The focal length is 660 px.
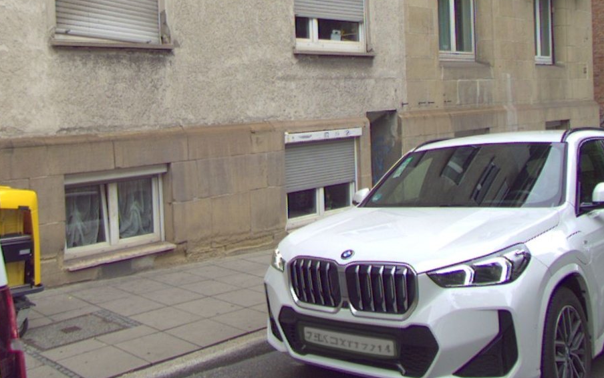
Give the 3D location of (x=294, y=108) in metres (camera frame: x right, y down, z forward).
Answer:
(-0.11, -1.08, 9.42)

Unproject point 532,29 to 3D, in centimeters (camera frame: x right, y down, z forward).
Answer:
(485, -333, 1535)

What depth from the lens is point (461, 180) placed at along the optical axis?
648cm

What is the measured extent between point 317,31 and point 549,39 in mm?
9295

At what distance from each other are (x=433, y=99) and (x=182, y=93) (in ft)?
19.2

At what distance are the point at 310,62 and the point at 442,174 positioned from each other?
3.82 meters

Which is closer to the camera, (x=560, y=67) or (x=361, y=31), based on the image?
(x=361, y=31)

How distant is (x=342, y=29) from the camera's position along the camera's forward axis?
10.6 m

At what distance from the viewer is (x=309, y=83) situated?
965cm

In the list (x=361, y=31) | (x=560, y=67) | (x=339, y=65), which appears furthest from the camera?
(x=560, y=67)

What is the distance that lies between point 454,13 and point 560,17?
4.87 metres

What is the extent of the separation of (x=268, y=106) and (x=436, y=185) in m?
3.27

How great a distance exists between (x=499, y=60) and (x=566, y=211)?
10.3m

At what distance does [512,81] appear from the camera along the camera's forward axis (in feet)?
48.3

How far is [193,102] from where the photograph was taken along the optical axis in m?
7.98

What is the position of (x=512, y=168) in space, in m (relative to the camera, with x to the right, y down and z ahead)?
(2.06, -0.22, 7.26)

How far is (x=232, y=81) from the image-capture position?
844 centimetres

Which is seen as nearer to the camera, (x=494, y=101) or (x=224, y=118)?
(x=224, y=118)

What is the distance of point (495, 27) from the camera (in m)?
14.1

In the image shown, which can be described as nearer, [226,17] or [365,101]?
[226,17]

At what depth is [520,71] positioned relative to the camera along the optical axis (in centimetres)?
1497

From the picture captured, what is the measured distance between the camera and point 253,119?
8811 mm

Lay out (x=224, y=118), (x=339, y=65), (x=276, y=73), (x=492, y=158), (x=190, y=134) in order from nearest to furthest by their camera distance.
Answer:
(x=492, y=158) → (x=190, y=134) → (x=224, y=118) → (x=276, y=73) → (x=339, y=65)
